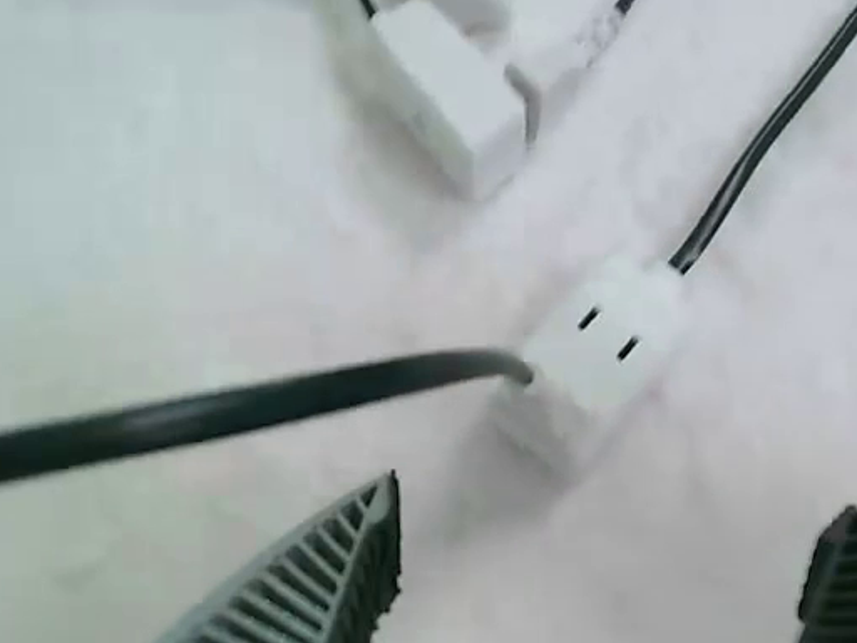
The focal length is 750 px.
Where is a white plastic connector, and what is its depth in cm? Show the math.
Pixel: (605, 344)
Endpoints: (525, 447), (664, 264)
Span in pixels = √((664 - 525)² + (447 - 264)²) = 230 px
True span ≈ 5.8 cm
Distance = focal length · true span / span in pixels = 750 · 5.8 / 230 = 18.9 cm
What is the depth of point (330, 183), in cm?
22.9
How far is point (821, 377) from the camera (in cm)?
18.7
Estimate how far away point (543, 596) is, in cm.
18.5
